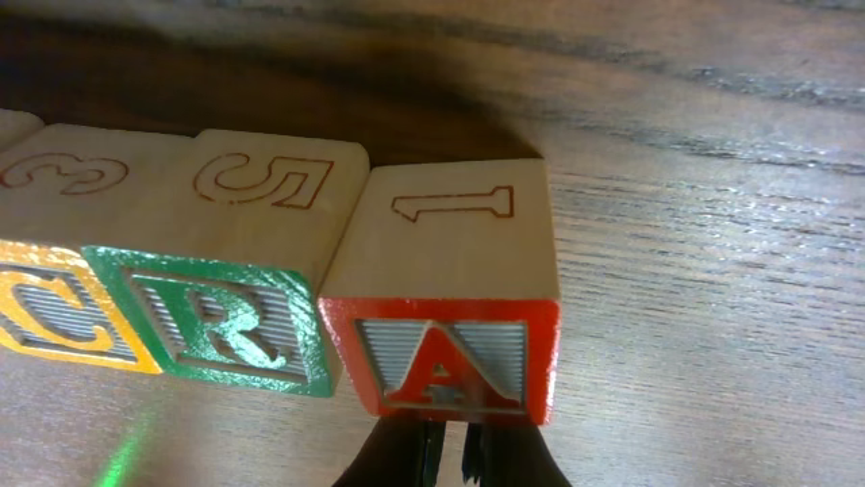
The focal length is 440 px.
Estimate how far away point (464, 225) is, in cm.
6.1
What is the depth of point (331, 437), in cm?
15.7
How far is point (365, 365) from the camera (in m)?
0.063
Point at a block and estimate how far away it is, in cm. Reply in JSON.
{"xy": [439, 296], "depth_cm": 5.3}
